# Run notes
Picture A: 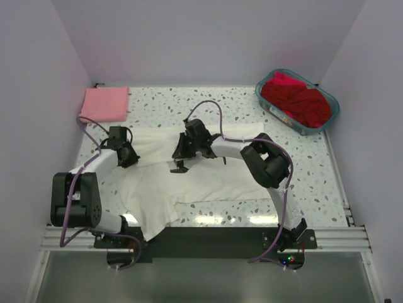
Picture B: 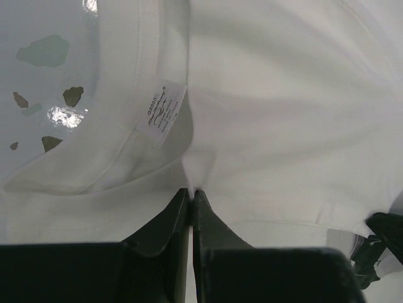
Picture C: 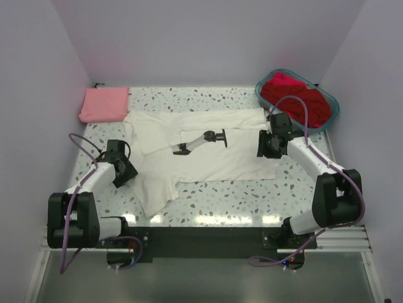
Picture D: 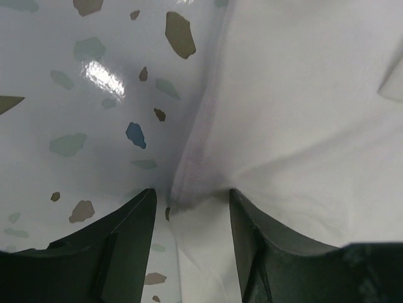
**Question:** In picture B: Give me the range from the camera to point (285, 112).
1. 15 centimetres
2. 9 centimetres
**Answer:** 1

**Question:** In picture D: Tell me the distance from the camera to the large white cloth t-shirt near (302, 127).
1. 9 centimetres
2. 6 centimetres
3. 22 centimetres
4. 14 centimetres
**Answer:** 4

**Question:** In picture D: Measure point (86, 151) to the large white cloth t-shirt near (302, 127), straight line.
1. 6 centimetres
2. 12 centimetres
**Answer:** 2

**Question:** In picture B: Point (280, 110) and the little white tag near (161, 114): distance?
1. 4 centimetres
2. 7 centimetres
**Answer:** 2

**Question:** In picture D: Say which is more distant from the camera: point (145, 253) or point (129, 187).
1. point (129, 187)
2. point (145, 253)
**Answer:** 1

